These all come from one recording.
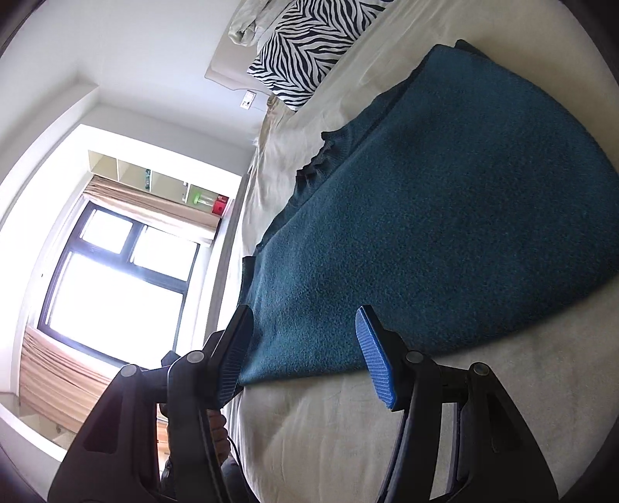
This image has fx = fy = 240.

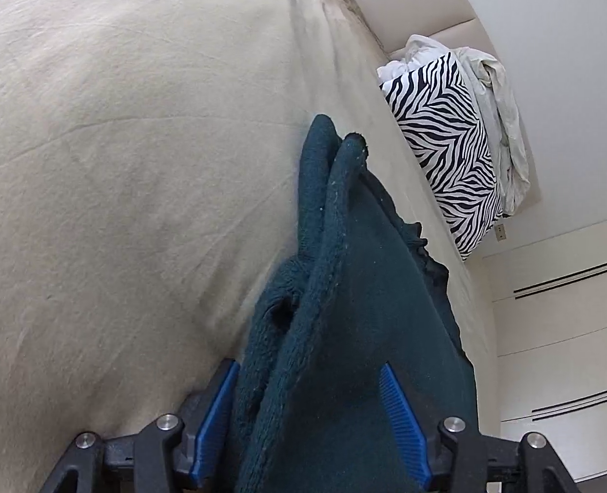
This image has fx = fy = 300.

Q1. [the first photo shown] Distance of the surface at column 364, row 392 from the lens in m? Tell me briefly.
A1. Maybe 0.149 m.

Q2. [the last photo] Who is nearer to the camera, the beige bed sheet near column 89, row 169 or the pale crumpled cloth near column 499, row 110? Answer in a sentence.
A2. Pretty sure it's the beige bed sheet.

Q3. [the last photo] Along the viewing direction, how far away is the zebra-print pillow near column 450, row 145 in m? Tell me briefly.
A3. 0.689 m.

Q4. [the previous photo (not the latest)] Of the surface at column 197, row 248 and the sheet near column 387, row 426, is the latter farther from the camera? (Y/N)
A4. N

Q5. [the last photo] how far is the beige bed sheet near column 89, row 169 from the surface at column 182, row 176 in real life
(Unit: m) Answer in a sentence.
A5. It's about 0.037 m.

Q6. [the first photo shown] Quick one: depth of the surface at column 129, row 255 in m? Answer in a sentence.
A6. I'd estimate 1.966 m.

